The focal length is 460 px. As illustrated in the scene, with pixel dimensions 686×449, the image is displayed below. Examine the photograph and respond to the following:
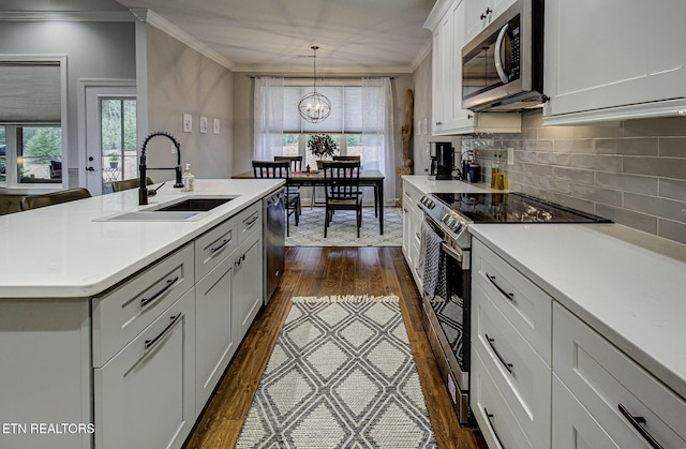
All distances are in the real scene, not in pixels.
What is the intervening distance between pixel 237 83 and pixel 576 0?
26.7ft

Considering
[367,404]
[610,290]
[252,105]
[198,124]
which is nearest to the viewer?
[610,290]

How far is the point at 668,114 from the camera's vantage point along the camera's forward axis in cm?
109

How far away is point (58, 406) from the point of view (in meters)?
1.06

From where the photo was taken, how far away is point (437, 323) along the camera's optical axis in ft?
7.76

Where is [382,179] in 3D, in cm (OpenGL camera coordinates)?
(51, 59, -605)

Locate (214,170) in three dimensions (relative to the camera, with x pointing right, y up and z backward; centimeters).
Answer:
(-219, 92, -788)

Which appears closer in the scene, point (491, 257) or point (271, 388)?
point (491, 257)

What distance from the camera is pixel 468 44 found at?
272cm

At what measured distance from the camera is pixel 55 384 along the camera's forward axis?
1052mm

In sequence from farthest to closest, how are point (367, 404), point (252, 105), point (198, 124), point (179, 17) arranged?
point (252, 105)
point (198, 124)
point (179, 17)
point (367, 404)

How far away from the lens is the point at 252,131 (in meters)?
9.03

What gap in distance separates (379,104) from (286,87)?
184 cm

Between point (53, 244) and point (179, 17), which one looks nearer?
point (53, 244)

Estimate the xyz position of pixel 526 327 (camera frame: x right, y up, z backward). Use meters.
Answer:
(0.50, -0.28, -1.24)

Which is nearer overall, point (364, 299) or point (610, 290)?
point (610, 290)

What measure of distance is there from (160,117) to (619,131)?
5029 millimetres

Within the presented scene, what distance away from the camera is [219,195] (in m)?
2.88

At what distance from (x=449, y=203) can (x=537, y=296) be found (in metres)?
1.43

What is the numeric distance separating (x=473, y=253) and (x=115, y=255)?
4.16 feet

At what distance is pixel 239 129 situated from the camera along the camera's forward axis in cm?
903

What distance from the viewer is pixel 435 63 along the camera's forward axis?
13.8 ft

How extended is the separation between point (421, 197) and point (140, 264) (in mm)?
2358
